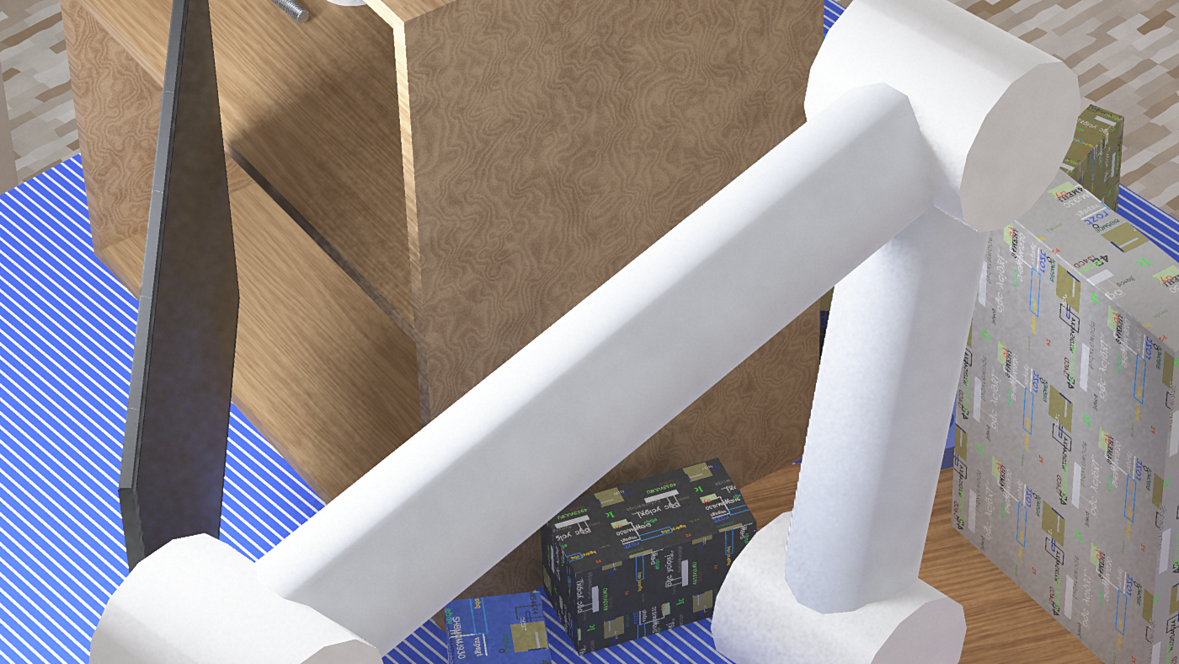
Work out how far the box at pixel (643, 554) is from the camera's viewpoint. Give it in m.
That's 2.74 m.
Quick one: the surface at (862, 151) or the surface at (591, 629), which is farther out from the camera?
The surface at (591, 629), it's more distant.
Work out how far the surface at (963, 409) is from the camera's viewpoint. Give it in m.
About 2.78 m from the camera.
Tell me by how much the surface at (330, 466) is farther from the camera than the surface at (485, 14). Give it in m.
Roughly 0.40 m farther from the camera.
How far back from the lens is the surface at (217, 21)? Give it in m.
2.88 m.
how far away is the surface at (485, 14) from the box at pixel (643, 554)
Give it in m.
Somewhere around 0.42 m.
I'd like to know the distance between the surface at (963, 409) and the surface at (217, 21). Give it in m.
Looks like 0.57 m.
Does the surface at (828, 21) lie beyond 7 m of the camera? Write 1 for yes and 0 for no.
0
